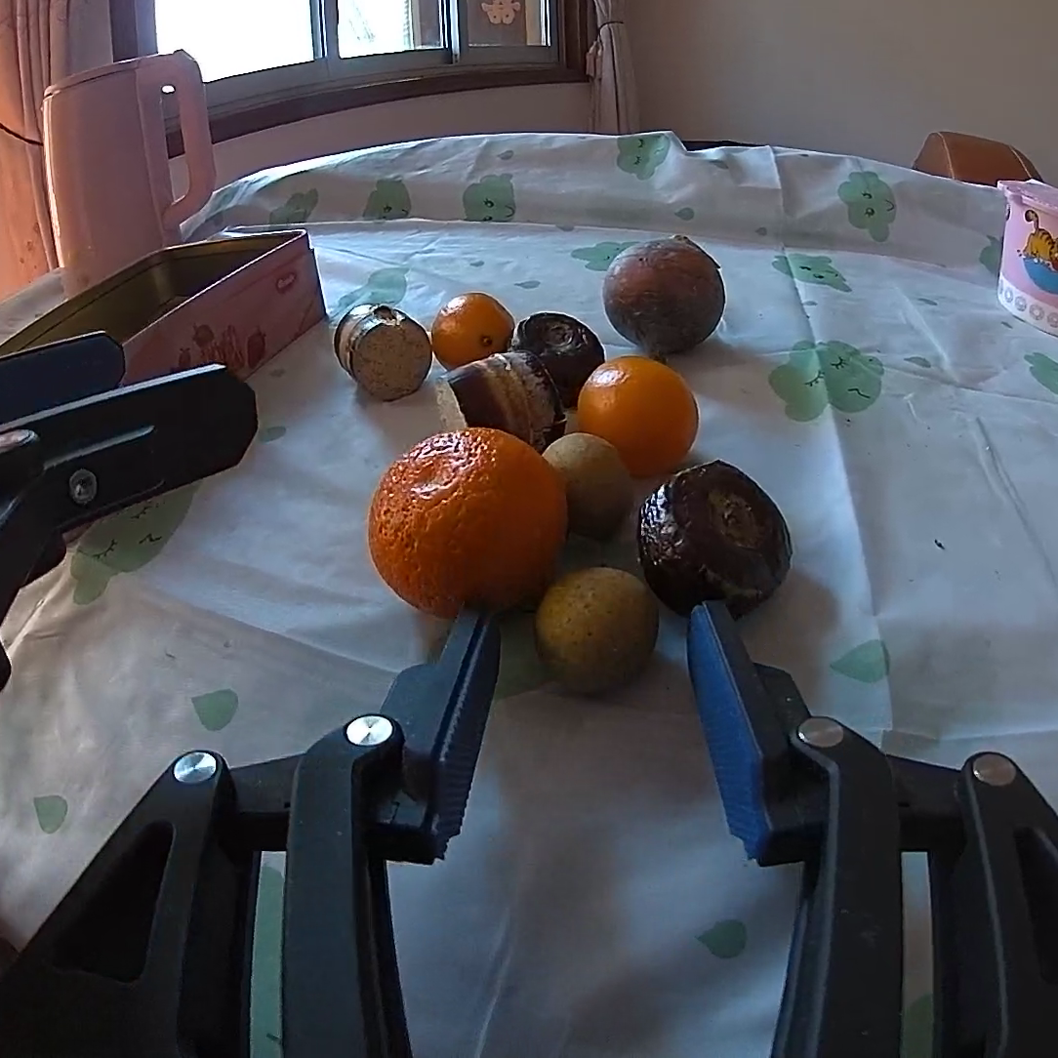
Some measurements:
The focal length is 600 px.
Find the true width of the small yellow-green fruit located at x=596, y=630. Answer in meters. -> roughly 0.025 metres
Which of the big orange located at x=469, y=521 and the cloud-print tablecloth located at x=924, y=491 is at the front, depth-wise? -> the big orange
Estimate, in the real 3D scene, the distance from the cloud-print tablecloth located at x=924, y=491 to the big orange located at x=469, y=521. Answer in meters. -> roughly 0.141 metres
